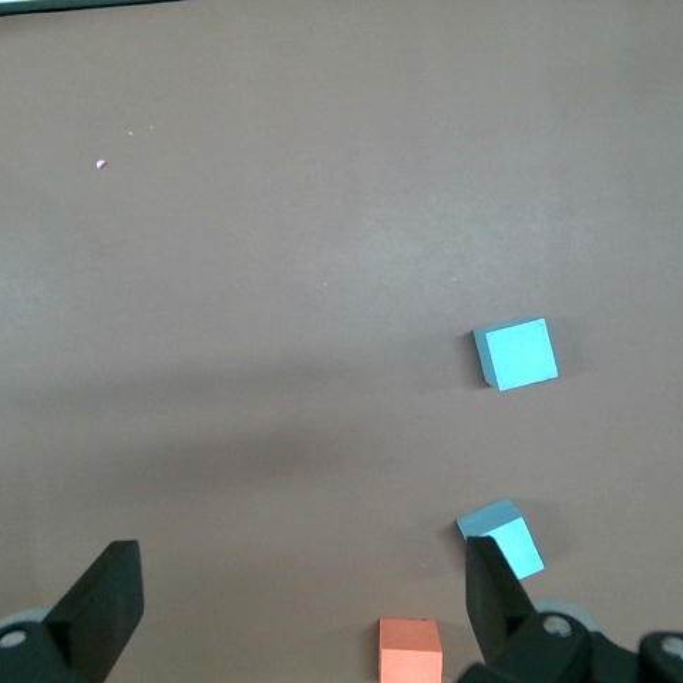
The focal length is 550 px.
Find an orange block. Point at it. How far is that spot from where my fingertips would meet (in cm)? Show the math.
Where the fingertips would meet: at (305, 544), depth ≈ 16.4 cm
Orange block: at (410, 641), depth ≈ 57.2 cm
Ahead = object depth - fingertip depth = 57.2 - 16.4 = 40.8 cm
Right of the fingertips ≈ 8.3 cm
Down from the fingertips ≈ 25.1 cm
Distance = √(ahead² + right² + down²) = √(40.8² + 8.3² + 25.1²) = 48.6 cm
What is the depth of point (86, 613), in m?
0.12
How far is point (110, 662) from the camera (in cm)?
12.6
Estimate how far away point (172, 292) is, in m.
0.59
